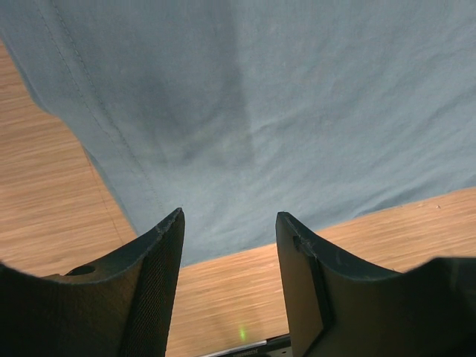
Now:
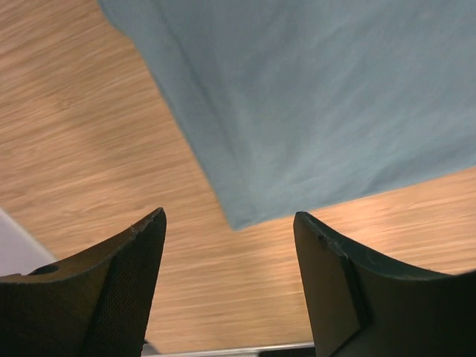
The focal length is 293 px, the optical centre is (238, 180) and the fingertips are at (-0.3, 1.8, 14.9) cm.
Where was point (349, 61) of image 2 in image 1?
[271, 148]
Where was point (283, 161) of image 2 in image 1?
[211, 218]
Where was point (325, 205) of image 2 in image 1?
[243, 250]
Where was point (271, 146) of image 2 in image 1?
[201, 207]
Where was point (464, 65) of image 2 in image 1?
[350, 156]
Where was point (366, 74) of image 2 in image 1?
[283, 158]
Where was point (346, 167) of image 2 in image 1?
[263, 222]
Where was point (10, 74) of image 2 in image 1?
out of view
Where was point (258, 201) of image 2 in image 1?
[186, 249]
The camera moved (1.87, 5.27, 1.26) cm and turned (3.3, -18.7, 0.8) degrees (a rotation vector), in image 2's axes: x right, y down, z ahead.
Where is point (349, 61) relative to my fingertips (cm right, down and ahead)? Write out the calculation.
In image 1: (271, 148)
Lens distortion: small
Corrected for the turn = (271, 148) rotated by (-3.3, 18.7, -0.8) degrees = (375, 162)
Shift in y = 162 - 61 = 101 px
Pixels from centre = 162 - 180 = -18 px
Depth = (focal length * move down - pixels from centre * move ahead) / shift = (293 * 5.27 - (-18) * 1.26) / 101 = (1544.11 - (-22.68)) / 101 = 1566.79 / 101 = 15.5 cm
Right of the camera = (x - centre x) * depth / focal length = (349 - 238) * 15.5 / 293 = 5.9 cm
Down from the camera = (y - centre y) * depth / focal length = (61 - 180) * 15.5 / 293 = -6.3 cm
Offset = (right, down, depth) - fingertips = (5.9, -6.3, 15.5) - (-0.3, 1.8, 14.9) = (6.2, -8.1, 0.6) cm
Between the fingers? no
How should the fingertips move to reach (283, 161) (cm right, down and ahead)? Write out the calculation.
In image 1: (211, 218)
Lens distortion: small
Corrected for the turn = (211, 218) rotated by (-3.3, 18.7, -0.8) degrees = (309, 236)
Shift in y = 236 - 161 = 75 px
Pixels from centre = 236 - 180 = 56 px
Depth = (focal length * move down - pixels from centre * move ahead) / shift = (293 * 5.27 - 56 * 1.26) / 75 = (1544.11 - 70.56) / 75 = 1473.55 / 75 = 19.6 cm
Right of the camera = (x - centre x) * depth / focal length = (283 - 238) * 19.6 / 293 = 3.0 cm
Down from the camera = (y - centre y) * depth / focal length = (161 - 180) * 19.6 / 293 = -1.3 cm
Offset = (right, down, depth) - fingertips = (3.0, -1.3, 19.6) - (-0.3, 1.8, 14.9) = (3.3, -3.1, 4.7) cm
Between the fingers? no
